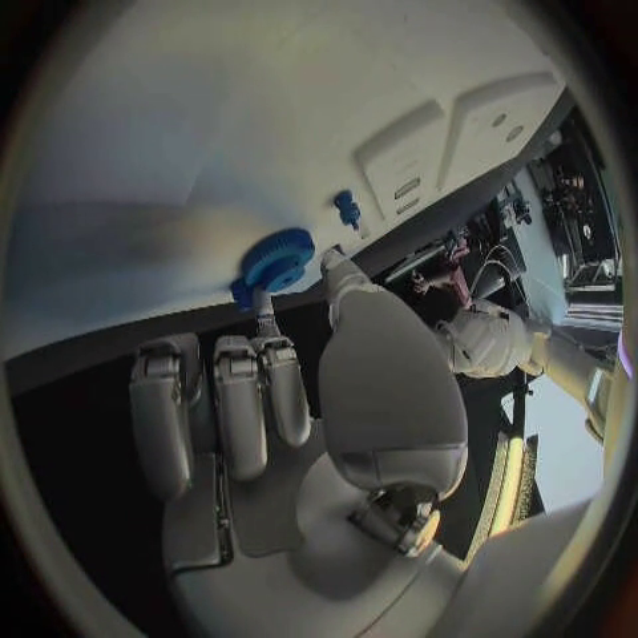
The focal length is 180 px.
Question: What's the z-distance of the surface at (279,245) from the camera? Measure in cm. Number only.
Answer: 12.3

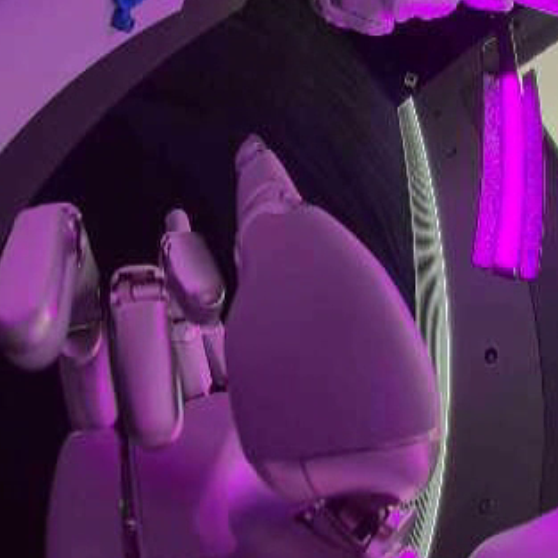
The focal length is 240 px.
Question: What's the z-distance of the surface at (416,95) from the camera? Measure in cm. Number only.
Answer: 205.3

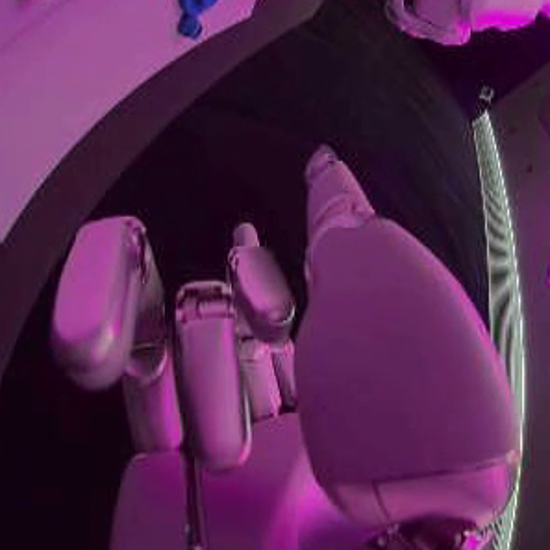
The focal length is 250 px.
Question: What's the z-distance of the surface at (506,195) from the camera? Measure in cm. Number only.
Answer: 124.1

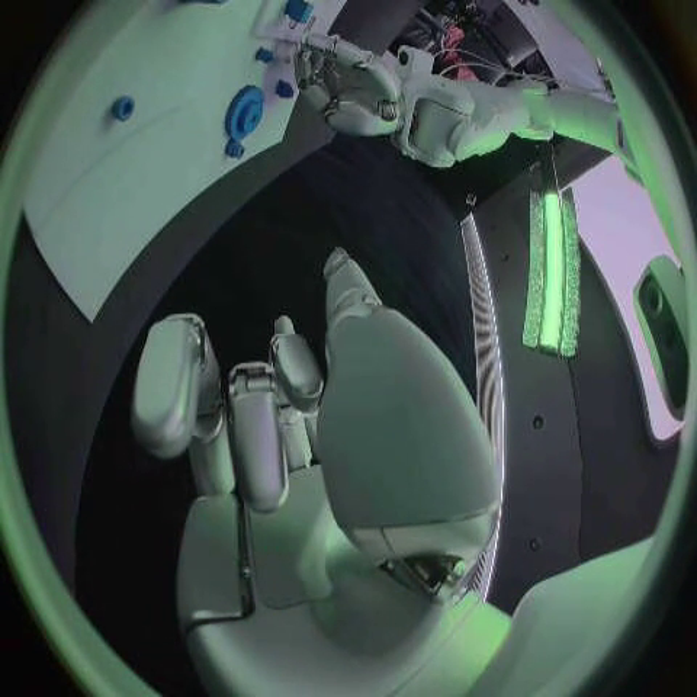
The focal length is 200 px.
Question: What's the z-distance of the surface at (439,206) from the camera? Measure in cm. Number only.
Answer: 189.5

